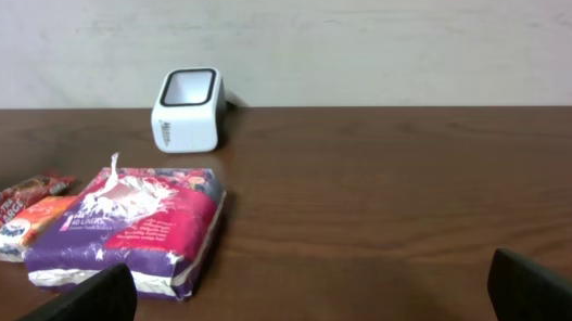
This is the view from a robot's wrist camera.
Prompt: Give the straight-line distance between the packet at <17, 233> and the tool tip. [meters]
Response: 0.339 m.

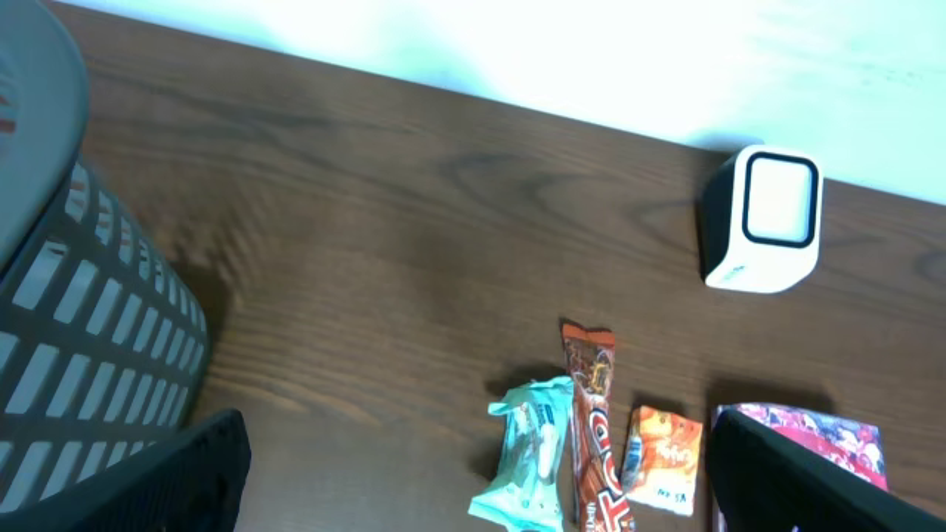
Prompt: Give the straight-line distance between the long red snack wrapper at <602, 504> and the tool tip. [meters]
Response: 0.325 m.

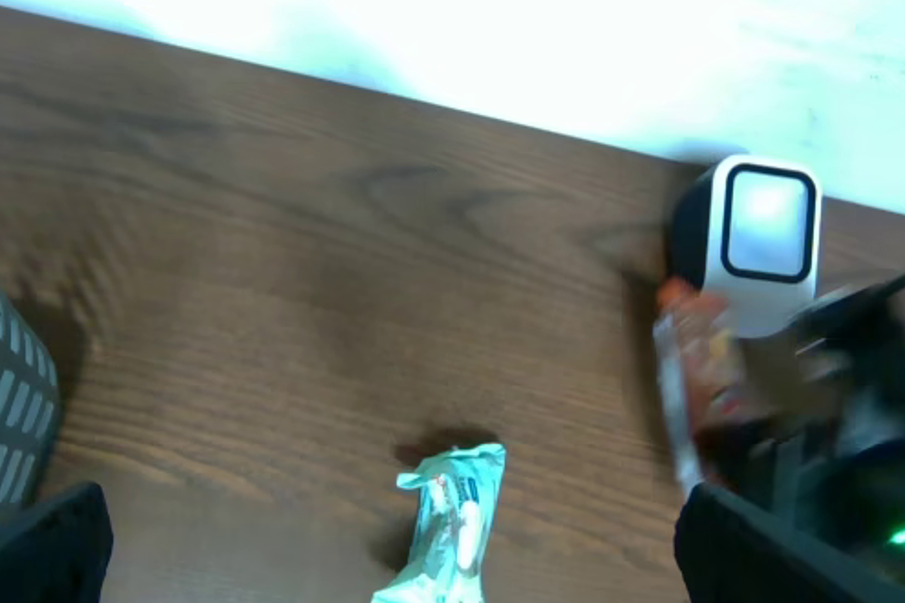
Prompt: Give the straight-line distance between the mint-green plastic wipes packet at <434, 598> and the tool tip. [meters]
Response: 0.288 m.

